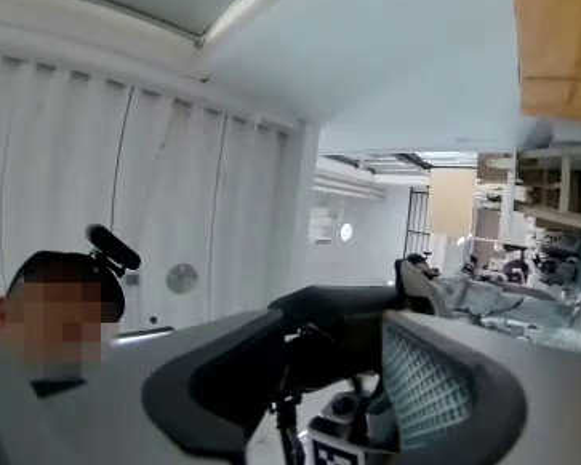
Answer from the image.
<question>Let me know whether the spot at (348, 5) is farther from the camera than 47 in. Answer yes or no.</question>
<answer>no</answer>
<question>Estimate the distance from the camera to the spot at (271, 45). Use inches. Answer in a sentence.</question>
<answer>The spot at (271, 45) appears at a camera distance of 36.0 in.</answer>
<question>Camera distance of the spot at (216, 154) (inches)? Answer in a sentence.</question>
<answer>From the lens, the spot at (216, 154) is about 70.0 in away.</answer>
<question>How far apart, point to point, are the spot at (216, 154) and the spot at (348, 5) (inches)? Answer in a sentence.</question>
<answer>From the spot at (216, 154) to the spot at (348, 5) it is 56.1 in.</answer>
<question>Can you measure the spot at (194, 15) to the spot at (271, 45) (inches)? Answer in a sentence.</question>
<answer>The straight-line distance between the spot at (194, 15) and the spot at (271, 45) is 20.6 in.</answer>
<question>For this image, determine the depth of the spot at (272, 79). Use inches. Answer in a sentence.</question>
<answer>Looking through the camera, the spot at (272, 79) is about 50.0 in away.</answer>
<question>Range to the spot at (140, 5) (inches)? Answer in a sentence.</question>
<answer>Seen from the camera, the spot at (140, 5) lies at a depth of 33.3 in.</answer>
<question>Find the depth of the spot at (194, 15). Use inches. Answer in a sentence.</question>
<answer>Measured from the camera, the spot at (194, 15) is 37.5 in away.</answer>
